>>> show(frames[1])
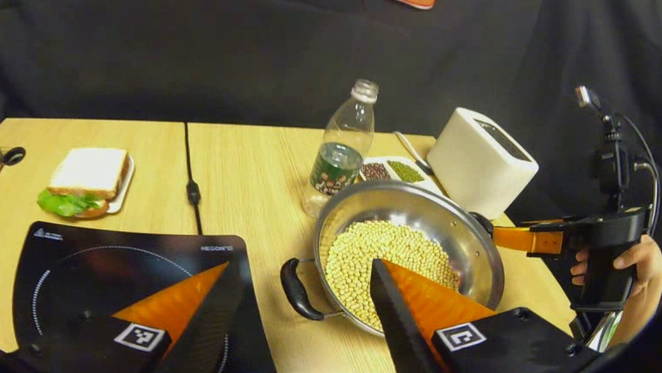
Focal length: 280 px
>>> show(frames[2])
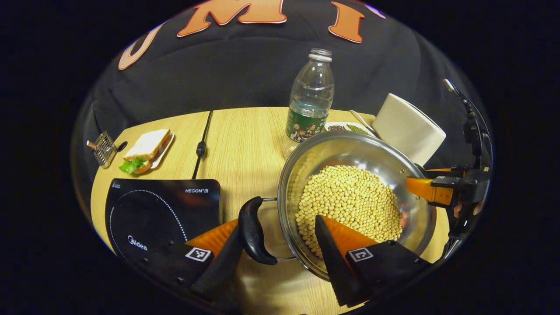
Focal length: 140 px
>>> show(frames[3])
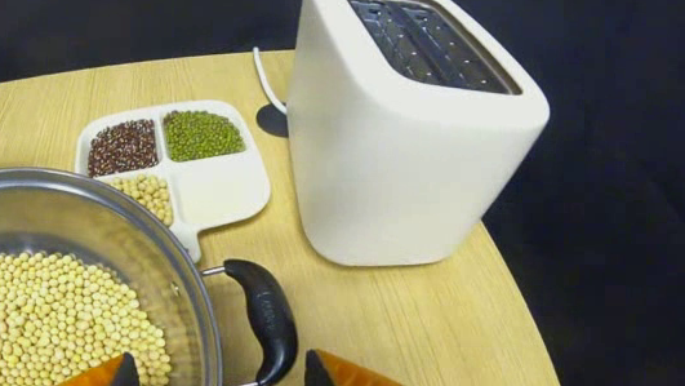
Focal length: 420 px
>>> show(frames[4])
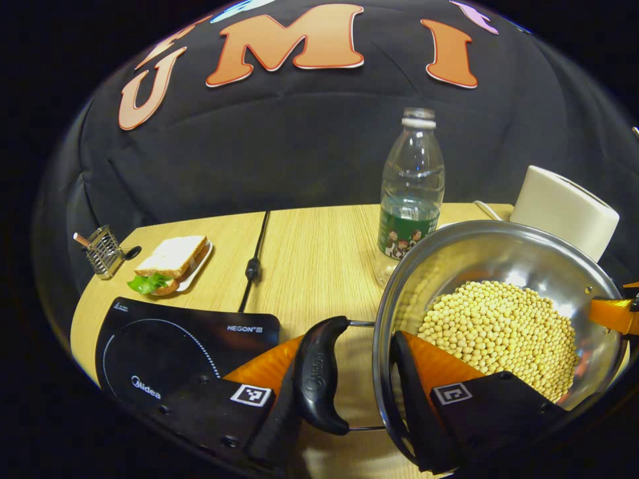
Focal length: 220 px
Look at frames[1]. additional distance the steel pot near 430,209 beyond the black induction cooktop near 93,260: 18.6cm
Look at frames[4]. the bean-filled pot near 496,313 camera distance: 14.4cm
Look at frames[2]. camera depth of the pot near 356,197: 19.3cm
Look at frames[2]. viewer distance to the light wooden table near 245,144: 28.6cm
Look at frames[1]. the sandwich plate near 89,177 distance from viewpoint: 27.1cm
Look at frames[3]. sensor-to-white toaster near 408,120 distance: 18.3cm
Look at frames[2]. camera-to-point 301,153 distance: 17.0cm
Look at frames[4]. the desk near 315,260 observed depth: 30.5cm
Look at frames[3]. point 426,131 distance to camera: 18.7cm
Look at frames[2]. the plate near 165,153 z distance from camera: 24.7cm
